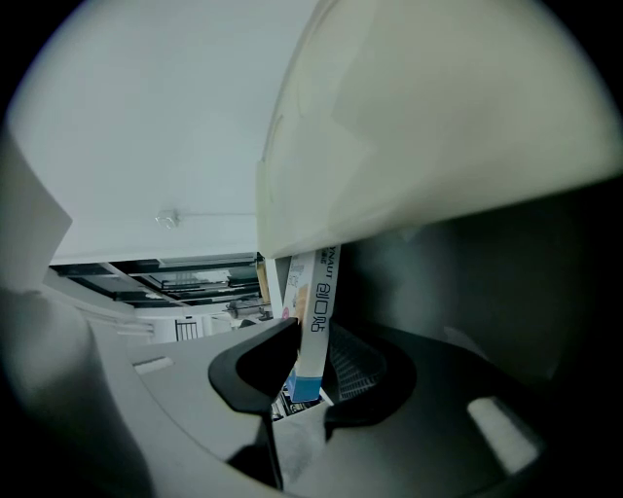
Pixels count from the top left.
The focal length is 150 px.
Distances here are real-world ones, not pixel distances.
**How far from the spot at <316, 330> is the spot at <215, 291>? Roughly is fine.**
about 3.1m

**Is the distance from the camera to the spot at <204, 128> greater than the distance to the spot at <204, 297>? Yes or no?**
no

**What's the depth of the spot at <312, 327> in this frame? Roughly is fine.**
about 0.1m

**Would you say the spot at <251, 298> or the spot at <215, 291> is farther from the camera?**
the spot at <251, 298>

**Please report the distance between the lens and the spot at <316, 330>. Roughly is fine.**
about 0.1m

**Estimate depth: the spot at <197, 285>. Roughly is fine.**
about 2.0m

**Please give distance of the spot at <251, 298> from the spot at <197, 285>. Roughly is fine.**
about 1.3m

